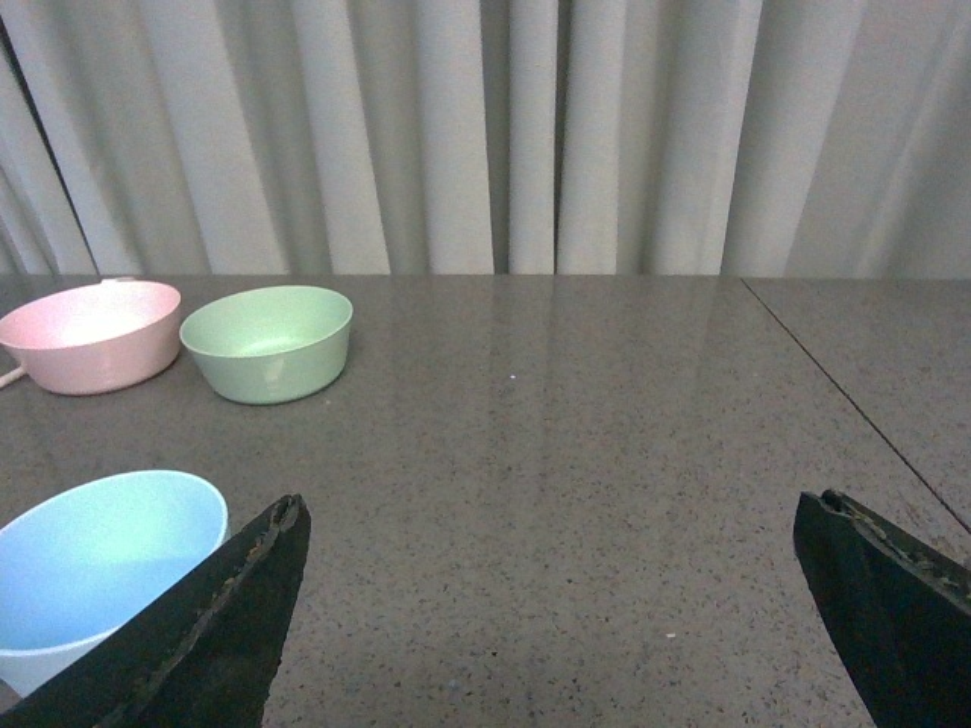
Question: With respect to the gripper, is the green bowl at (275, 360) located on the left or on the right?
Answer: left

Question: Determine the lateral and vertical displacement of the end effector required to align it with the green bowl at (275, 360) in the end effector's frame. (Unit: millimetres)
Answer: 144 mm left and 118 mm down

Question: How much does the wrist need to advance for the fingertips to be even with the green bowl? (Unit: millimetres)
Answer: 262 mm

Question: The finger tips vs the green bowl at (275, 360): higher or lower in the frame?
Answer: lower

